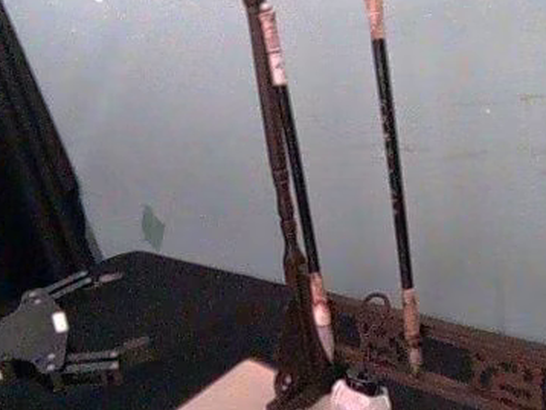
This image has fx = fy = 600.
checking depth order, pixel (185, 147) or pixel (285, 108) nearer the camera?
pixel (285, 108)

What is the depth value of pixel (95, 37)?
863 mm

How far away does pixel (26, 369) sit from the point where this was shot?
429 mm

